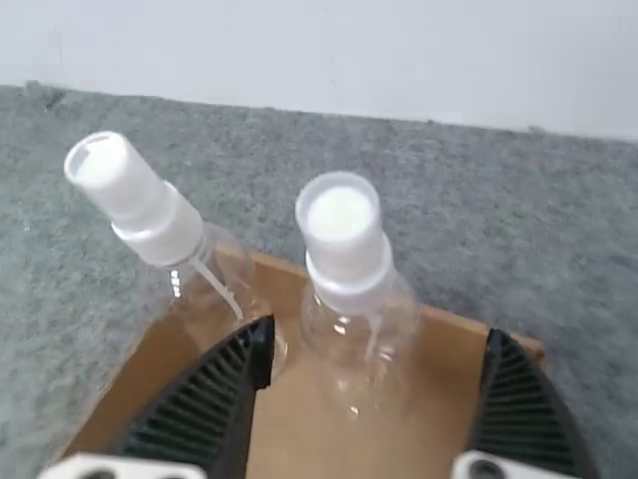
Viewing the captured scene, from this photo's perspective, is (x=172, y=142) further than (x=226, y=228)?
Yes

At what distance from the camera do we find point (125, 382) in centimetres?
19.0

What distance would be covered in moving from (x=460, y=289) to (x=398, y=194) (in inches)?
3.07

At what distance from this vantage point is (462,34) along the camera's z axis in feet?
0.895

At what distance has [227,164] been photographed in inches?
12.88

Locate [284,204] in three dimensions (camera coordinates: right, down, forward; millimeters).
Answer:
(-29, -24, 299)

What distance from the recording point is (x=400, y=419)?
21.0 centimetres

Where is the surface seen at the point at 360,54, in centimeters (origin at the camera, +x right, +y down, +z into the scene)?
(2.1, -12.4, 30.2)

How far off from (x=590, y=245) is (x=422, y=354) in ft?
0.408

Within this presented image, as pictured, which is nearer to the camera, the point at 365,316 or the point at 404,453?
the point at 365,316

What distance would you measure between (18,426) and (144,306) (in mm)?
84

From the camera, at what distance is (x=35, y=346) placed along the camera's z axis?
25.6cm

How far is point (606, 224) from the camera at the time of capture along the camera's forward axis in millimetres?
263

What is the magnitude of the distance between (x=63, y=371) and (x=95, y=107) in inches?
9.47

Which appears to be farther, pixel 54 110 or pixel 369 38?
pixel 54 110

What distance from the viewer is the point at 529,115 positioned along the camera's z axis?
306 millimetres

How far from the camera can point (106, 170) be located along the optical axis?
0.114 m
